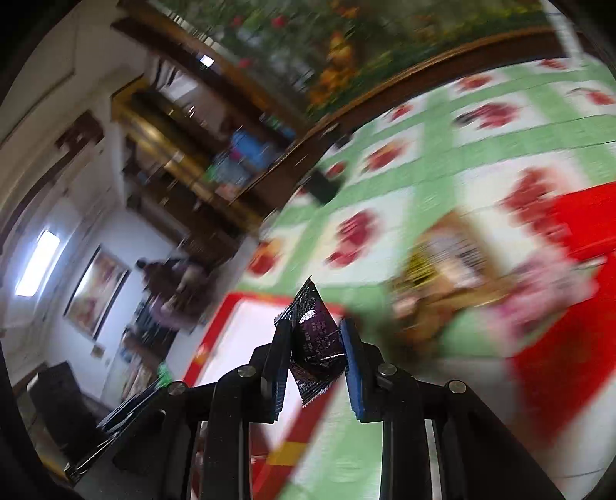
The spot at x=444, y=129 or the purple packet at x=314, y=339, which one's closer?
Answer: the purple packet at x=314, y=339
Guess how far the spot at x=158, y=191 is from the lens.
Answer: about 310.0 cm
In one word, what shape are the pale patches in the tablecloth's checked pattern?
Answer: Square
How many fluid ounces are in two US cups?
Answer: Two US cups hold 16 US fluid ounces.
So how far is the spot at x=444, y=129 from the spot at x=332, y=436?
Answer: about 40.2 cm
Estimate how far the purple packet at x=314, y=339 lies from the spot at x=238, y=400 in the physical scene.
Answer: about 5.7 cm
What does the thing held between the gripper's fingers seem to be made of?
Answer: It seems to be made of thin, shiny plastic or foil wrapping.
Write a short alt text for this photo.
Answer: A robot gripper holds a small dark wrapped item above a table with a green and white fruit-patterned cloth, in a tilted view of a room.
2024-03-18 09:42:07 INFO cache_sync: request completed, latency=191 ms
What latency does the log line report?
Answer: 191 ms
